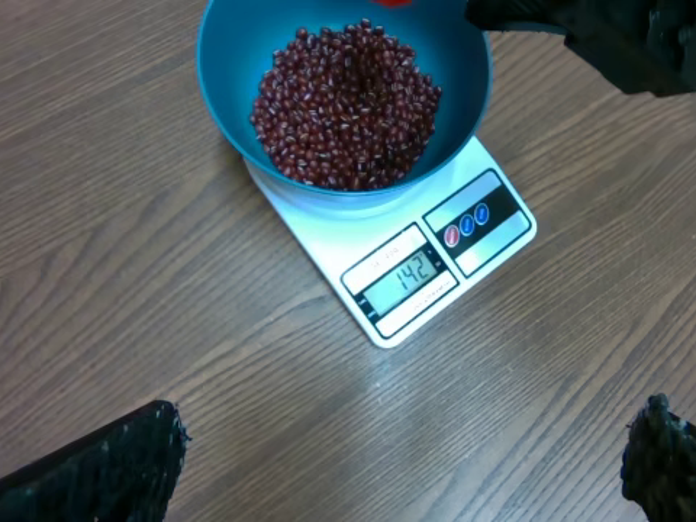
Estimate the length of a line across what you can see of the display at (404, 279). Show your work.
Physical size ≈ 5.0 cm
Edges: (372, 304), (429, 261)
Size in the image = √((429 - 372)² + (304 - 261)²) = 71 px
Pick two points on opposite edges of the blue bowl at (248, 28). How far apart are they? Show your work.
Physical size ≈ 15.8 cm
Edges: (205, 97), (489, 97)
Size in the image = 489 - 205 = 284 px
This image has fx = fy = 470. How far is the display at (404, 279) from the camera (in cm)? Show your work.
Depth = focal length · physical size / size in the image = 470 · 5.0 / 71 = 33.1 cm
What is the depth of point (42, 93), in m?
0.341
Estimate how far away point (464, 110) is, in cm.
30.1
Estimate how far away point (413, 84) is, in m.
0.329
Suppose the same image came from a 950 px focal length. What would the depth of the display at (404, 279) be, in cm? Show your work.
Depth = focal length · physical size / size in the image = 950 · 5.0 / 71 = 66.9 cm
